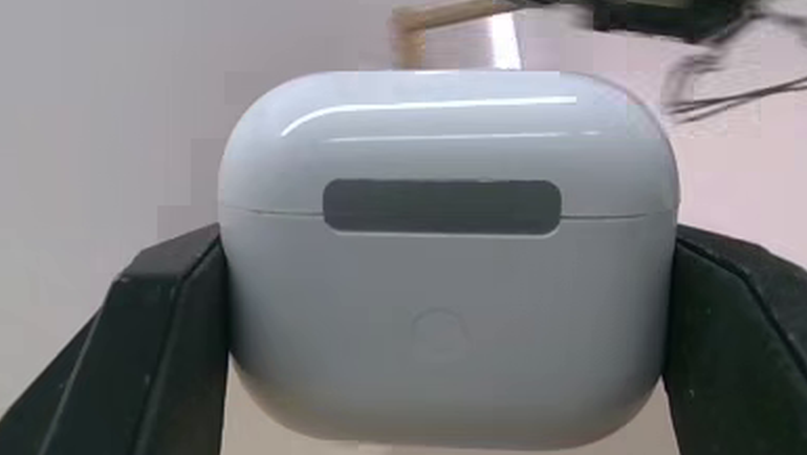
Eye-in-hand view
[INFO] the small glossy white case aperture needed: 2 inches.
